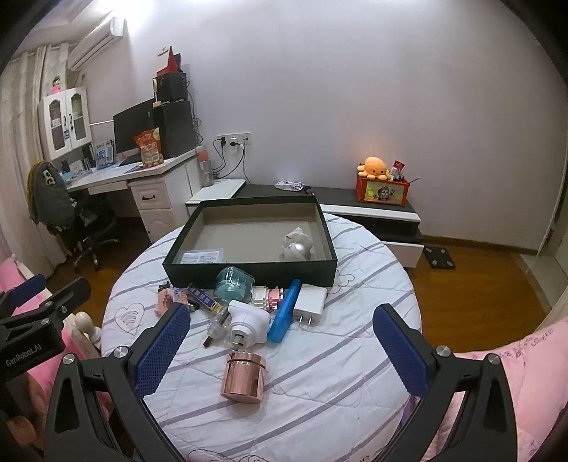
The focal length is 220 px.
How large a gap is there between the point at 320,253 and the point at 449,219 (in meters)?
1.68

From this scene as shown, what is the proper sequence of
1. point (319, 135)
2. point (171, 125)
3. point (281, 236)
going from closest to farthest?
point (281, 236) < point (171, 125) < point (319, 135)

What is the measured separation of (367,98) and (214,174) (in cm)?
123.2

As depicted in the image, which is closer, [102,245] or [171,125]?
[171,125]

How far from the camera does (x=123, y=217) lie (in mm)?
2046

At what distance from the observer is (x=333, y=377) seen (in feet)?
0.72

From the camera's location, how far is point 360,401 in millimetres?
189

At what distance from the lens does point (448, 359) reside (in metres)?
0.05

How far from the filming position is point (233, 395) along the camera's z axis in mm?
184

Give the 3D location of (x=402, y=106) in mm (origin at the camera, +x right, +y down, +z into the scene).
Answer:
(799, -894, 1052)

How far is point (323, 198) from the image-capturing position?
1.33 meters

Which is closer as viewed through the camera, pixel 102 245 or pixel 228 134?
pixel 228 134

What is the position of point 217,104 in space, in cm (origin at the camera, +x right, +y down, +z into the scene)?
(-43.5, -97.0, 125.7)

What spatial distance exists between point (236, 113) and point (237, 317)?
1.45 metres

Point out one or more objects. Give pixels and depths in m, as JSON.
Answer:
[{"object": "copper canister", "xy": [244, 373], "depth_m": 0.200}, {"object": "dark open box", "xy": [249, 265], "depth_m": 0.317}, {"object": "white plug adapter", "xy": [247, 325], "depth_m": 0.243}, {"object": "paper slip", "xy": [203, 257], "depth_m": 0.367}, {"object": "blue stick", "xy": [285, 311], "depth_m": 0.287}, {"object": "round table", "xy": [320, 373], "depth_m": 0.226}]

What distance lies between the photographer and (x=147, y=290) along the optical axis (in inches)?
13.46

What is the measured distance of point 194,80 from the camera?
1.15m

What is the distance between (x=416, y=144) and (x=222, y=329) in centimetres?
157.8
